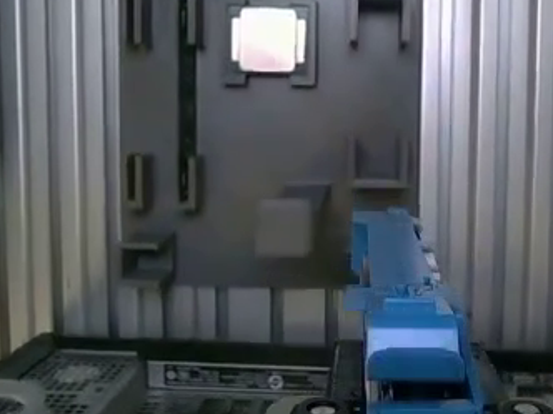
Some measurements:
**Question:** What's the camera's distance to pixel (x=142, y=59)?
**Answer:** 45.6 cm.

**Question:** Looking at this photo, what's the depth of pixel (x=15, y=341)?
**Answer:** 50.1 cm.

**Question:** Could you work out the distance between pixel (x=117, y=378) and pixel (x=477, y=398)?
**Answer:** 36.9 cm.

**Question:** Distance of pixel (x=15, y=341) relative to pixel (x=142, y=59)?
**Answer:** 22.3 cm.

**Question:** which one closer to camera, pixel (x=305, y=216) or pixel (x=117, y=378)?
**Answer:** Pixel (x=305, y=216).

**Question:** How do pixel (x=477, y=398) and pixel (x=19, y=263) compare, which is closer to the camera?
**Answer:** Pixel (x=477, y=398).

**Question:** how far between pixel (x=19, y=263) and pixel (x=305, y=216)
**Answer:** 26.2 cm.

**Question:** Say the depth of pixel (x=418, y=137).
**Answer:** 44.7 cm.

